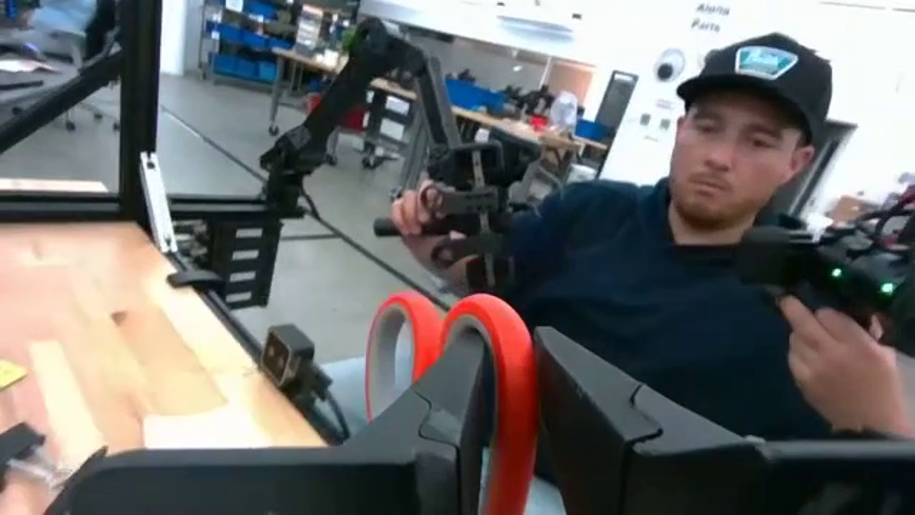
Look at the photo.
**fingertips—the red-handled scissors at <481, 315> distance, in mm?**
12

